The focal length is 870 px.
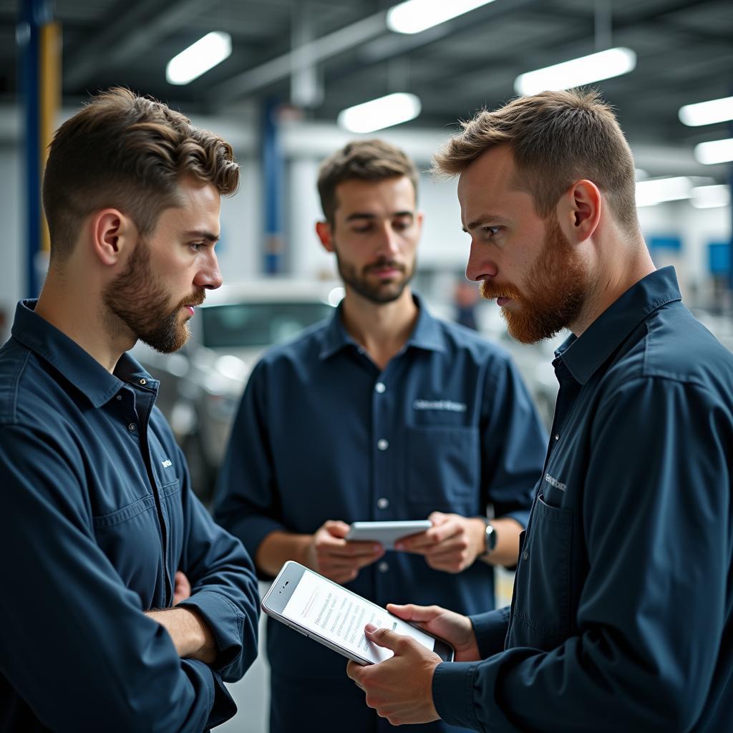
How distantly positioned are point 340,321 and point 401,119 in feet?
35.1

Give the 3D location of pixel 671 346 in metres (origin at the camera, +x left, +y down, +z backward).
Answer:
(-0.47, -0.03, -1.32)

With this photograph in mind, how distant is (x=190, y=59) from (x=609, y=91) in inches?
325

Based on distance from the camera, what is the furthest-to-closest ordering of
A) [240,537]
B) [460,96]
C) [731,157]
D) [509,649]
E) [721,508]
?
[460,96], [731,157], [240,537], [509,649], [721,508]

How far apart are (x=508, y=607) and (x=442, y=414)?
0.63m

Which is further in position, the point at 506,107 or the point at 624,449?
the point at 506,107

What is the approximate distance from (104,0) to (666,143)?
15.1m

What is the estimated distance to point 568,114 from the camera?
1.54 m

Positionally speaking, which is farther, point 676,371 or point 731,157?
point 731,157

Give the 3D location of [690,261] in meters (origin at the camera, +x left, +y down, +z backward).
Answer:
(-9.24, -2.99, -24.73)

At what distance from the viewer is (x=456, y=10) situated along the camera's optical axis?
313 inches

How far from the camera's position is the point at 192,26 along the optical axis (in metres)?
12.5

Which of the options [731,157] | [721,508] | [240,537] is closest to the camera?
[721,508]

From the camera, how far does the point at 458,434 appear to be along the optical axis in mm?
2395

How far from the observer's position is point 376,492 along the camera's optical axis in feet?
7.79

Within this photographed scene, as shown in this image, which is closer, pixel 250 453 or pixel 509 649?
pixel 509 649

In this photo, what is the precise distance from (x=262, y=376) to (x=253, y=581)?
0.77 metres

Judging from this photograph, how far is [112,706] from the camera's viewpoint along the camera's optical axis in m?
1.28

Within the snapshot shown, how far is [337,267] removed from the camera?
2.66m

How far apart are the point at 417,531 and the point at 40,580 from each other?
1.05m

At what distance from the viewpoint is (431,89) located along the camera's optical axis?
16500 millimetres

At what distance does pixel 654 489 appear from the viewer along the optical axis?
47.6 inches

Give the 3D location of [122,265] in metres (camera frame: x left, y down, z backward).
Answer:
(0.43, -0.18, -1.52)
